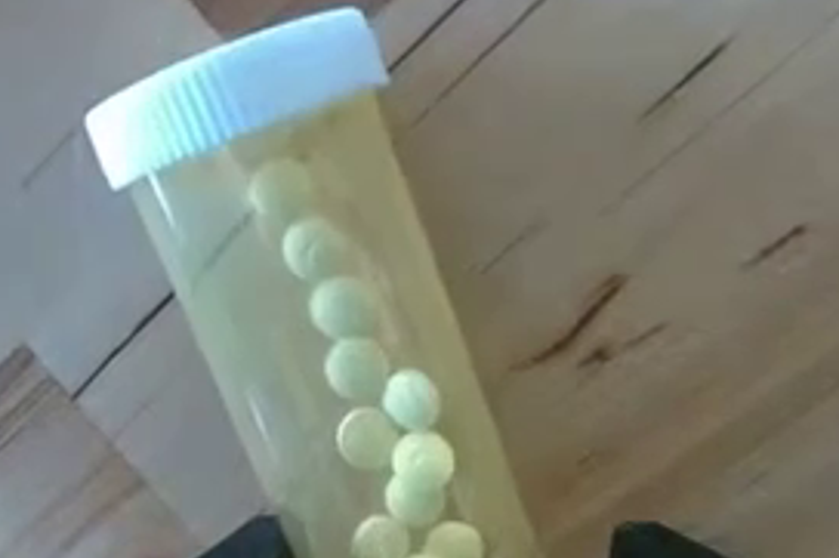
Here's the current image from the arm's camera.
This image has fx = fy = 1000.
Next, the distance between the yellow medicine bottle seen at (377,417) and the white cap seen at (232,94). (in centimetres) Approximately 3.1 centimetres
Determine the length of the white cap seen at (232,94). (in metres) Approximately 0.027 metres
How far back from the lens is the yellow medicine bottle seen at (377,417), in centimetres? Approximately 9.2 centimetres
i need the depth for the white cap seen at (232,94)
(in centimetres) Approximately 8.4 centimetres
